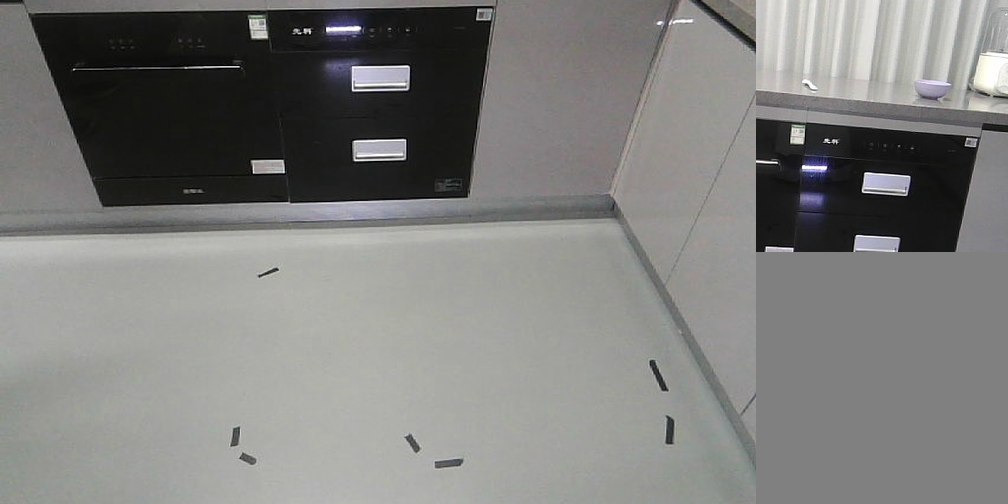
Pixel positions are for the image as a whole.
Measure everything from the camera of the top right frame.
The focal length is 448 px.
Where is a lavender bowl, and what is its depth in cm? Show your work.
Pixel: (932, 88)
Endpoints: (915, 88), (948, 91)
Apparent size = √((948 - 915)² + (91 - 88)²) = 33 px
Real size ≈ 11.6 cm
Distance = focal length × real size / apparent size = 448 × 11.6 / 33 = 157.5 cm
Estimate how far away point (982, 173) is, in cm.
153.0
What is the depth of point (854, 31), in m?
1.97
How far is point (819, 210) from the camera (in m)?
1.52
